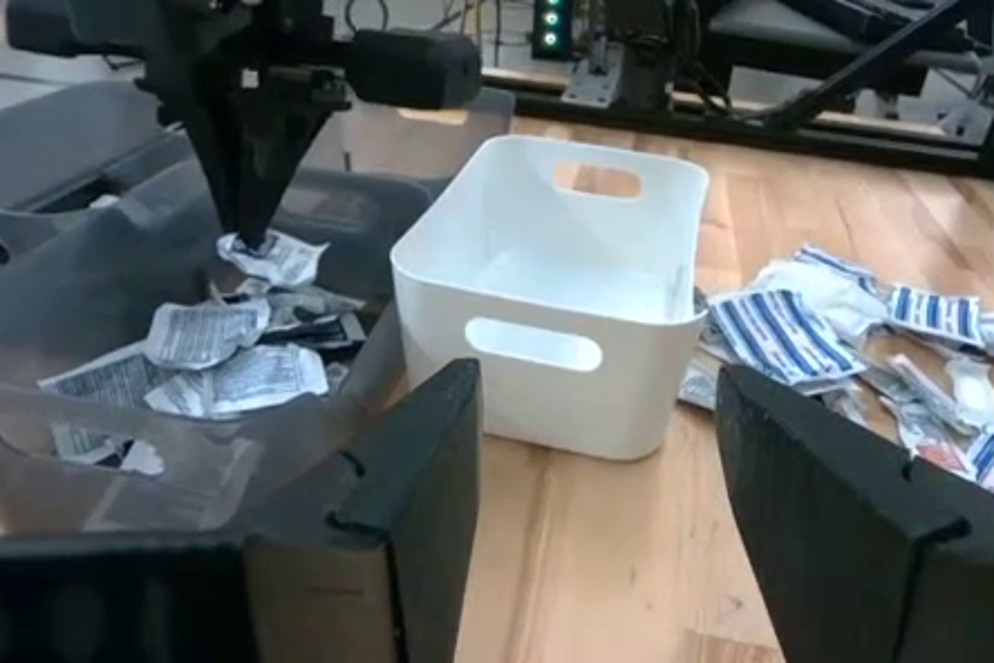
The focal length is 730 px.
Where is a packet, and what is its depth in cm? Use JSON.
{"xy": [274, 260], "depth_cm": 35.1}
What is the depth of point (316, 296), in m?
0.362
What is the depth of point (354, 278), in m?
0.434
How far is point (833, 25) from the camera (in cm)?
102.6
